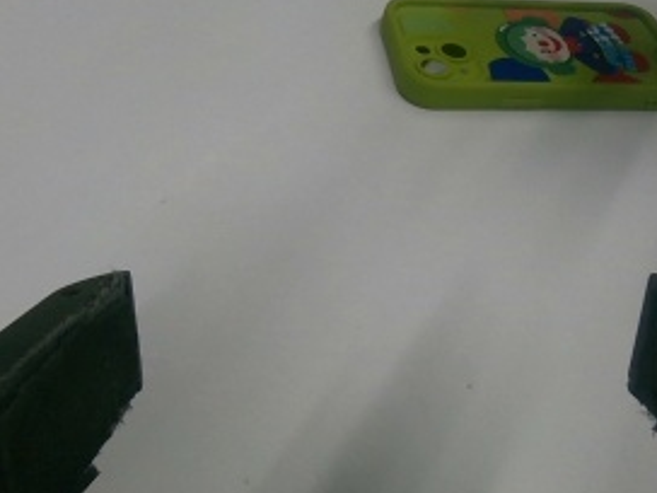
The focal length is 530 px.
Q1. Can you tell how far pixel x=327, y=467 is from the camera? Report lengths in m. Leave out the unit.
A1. 0.147

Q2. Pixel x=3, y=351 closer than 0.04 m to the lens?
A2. No.

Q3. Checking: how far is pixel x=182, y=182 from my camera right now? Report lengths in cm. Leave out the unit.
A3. 20.3

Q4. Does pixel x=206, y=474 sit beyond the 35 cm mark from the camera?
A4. No.

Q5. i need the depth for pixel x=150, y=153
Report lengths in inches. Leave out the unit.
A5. 8.3

